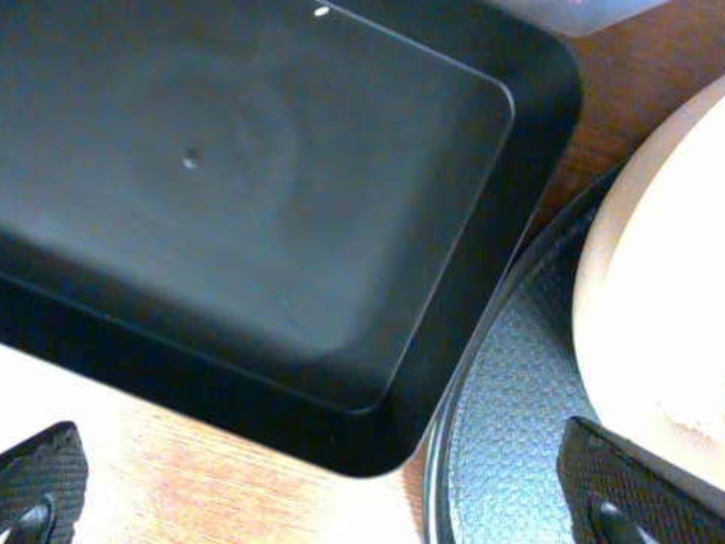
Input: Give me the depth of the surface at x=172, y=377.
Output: 8.1 inches.
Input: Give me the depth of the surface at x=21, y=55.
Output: 7.7 inches.
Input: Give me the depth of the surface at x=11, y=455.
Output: 2.9 inches.
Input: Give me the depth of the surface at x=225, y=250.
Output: 8.6 inches.
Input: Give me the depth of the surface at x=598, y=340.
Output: 7.5 inches.
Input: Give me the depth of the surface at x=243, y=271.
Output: 8.7 inches.
